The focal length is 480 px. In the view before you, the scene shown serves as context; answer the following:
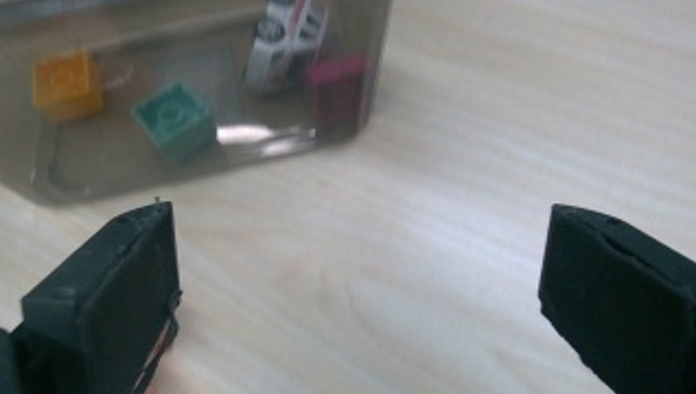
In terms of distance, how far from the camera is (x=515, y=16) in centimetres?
31.3

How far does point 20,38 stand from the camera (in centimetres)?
13.6

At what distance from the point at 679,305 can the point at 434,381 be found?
0.151 meters

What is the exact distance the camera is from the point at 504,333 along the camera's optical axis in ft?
0.698

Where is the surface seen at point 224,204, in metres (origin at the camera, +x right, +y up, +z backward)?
(-0.065, -0.004, -0.247)

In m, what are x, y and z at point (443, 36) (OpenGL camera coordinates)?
(0.060, 0.102, -0.305)

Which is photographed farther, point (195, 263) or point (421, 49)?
point (421, 49)

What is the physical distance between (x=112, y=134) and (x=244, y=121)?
0.058 meters

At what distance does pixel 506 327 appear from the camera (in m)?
0.214

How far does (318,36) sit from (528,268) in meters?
0.142

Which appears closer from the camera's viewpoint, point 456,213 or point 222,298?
point 222,298

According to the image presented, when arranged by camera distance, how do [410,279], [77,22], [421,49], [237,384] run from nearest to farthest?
[77,22]
[237,384]
[410,279]
[421,49]

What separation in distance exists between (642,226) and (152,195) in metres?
0.248

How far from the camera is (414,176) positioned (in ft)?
0.832

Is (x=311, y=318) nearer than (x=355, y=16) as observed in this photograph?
No

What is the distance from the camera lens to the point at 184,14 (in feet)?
0.513

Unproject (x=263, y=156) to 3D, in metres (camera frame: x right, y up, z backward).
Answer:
(-0.046, 0.022, -0.256)

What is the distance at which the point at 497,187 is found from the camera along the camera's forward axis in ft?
0.819

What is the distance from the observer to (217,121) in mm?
215

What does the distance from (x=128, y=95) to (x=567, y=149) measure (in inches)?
8.61

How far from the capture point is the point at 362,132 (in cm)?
26.8

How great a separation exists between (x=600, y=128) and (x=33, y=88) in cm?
27.2

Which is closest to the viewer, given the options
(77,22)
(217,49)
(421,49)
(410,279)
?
(77,22)
